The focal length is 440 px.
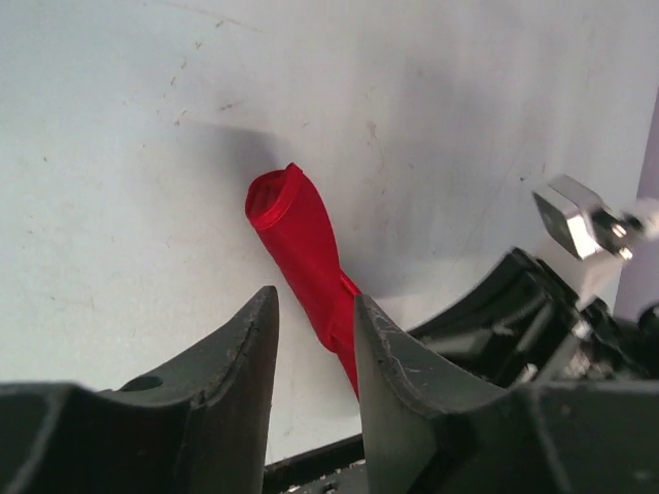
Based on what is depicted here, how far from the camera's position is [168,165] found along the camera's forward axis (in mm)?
255

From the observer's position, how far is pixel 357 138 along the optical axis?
1.118 feet

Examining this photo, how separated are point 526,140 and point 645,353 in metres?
0.274

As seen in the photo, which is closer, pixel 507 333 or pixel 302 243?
pixel 302 243

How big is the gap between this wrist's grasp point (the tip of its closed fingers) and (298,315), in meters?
0.189

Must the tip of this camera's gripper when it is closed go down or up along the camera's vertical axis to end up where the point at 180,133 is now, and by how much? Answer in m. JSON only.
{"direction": "up", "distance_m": 0.085}

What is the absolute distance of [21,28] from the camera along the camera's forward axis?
0.201m

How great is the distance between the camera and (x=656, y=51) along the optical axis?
67.7 centimetres

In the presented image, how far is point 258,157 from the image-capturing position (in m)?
0.291

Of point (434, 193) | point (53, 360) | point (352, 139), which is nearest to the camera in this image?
point (53, 360)

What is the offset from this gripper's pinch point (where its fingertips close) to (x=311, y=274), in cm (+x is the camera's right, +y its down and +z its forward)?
(-0.5, -0.2, 11.7)

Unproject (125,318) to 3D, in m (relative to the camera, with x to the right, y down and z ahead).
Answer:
(-0.119, 0.042, 0.254)

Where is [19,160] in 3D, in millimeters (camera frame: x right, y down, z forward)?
(-151, -42, 209)

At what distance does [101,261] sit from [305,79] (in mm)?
176

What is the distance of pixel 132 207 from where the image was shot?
0.807 feet

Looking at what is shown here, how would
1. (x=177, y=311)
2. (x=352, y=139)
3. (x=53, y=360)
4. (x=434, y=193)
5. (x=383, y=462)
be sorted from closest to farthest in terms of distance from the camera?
(x=383, y=462), (x=53, y=360), (x=177, y=311), (x=352, y=139), (x=434, y=193)

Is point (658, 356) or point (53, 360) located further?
point (658, 356)

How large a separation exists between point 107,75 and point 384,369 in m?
0.223

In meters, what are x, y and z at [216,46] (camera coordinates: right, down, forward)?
(-0.067, -0.119, 0.260)

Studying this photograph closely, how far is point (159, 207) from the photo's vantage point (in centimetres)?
25.5

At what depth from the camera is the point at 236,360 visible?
0.086m

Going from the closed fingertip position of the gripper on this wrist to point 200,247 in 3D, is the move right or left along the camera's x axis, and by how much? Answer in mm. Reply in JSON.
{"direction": "left", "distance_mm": 76}

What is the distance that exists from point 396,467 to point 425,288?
367 mm

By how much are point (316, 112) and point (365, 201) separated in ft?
0.269

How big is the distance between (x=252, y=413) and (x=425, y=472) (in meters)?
0.048

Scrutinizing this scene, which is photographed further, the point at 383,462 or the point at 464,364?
the point at 464,364

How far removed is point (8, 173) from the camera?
20.8 cm
